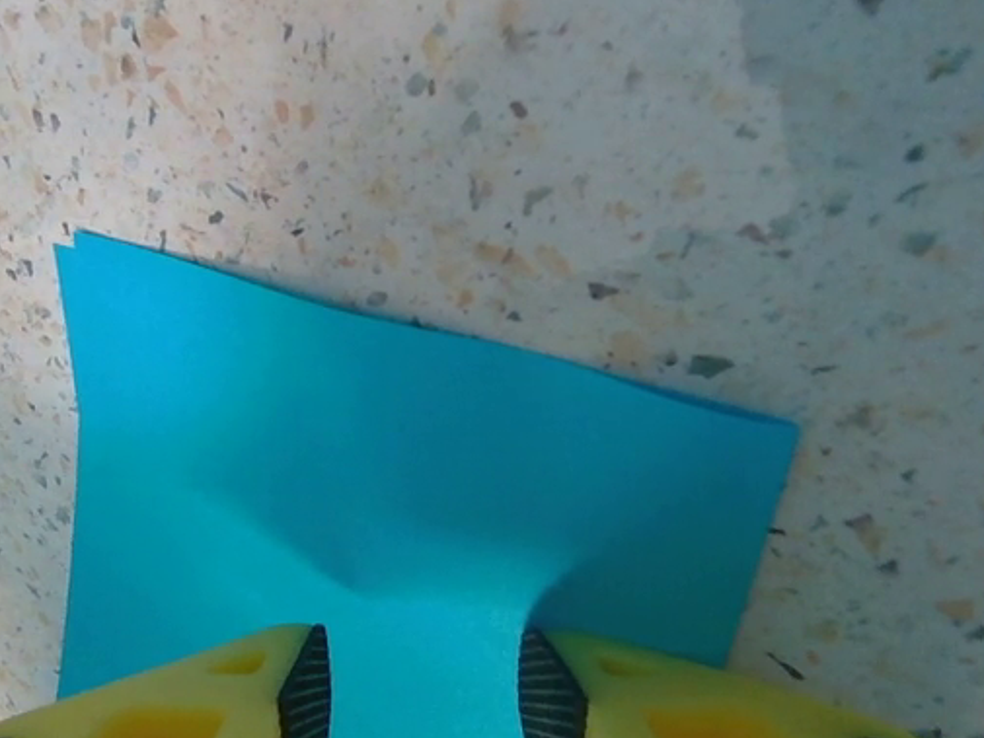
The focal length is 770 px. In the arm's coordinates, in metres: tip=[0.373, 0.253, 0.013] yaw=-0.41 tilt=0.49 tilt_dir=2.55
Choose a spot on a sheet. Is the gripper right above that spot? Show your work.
Sheet: pixel (417, 468)
Going straight down, the gripper lands at: (448, 637)
Gap right in the picture: about -0.004 m
Gap up in the picture: about 0.023 m
Picture right, in the arm's axes = (cos(yaw), sin(yaw)) = (cos(-0.41), sin(-0.41)) = (0.917, -0.399)
Picture up, in the arm's axes = (-sin(yaw), cos(yaw)) = (0.399, 0.917)
Move = gap right * picture right + gap up * picture up = -0.004 * (0.917, -0.399) + 0.023 * (0.399, 0.917) = (0.006, 0.023) m
New position = tip + move = (0.373, 0.253) + (0.006, 0.023) = (0.379, 0.276) m
Distance to move = sqrt(0.006^2 + 0.023^2) = 0.024 m
Lined up (within 0.02 m)? 0.024 >= 0.02, so no
